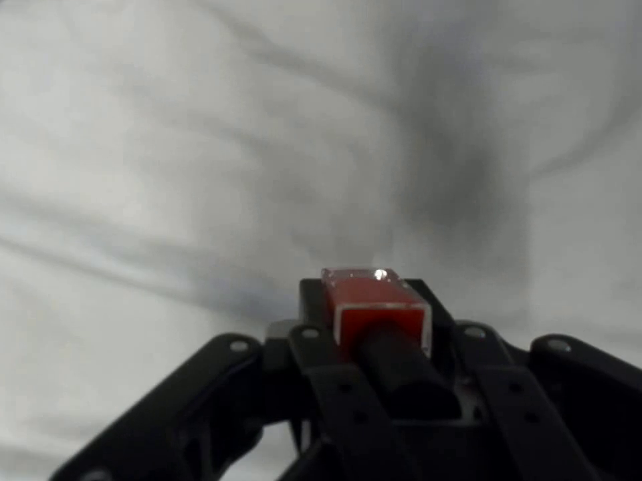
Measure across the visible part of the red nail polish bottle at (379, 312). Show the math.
Real size ~ 2.8 cm
Opposite edges: (332, 313), (430, 311)
Size in pixels = sqrt((430 - 332)**2 + (313 - 311)**2) = 98 px
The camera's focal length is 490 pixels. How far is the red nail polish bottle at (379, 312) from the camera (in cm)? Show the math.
Depth = focal length * real size / size in pixels = 490 * 2.8 / 98 = 14.0 cm
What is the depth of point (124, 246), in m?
0.226
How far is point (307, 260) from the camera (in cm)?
21.8
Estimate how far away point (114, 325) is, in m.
0.237
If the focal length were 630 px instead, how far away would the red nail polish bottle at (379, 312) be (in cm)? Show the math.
Depth = focal length * real size / size in pixels = 630 * 2.8 / 98 = 18.0 cm
